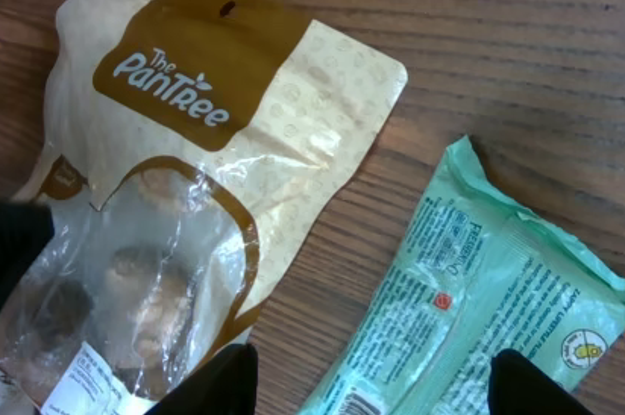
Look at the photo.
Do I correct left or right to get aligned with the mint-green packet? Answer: Right
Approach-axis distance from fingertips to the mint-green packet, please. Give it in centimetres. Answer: 5 cm
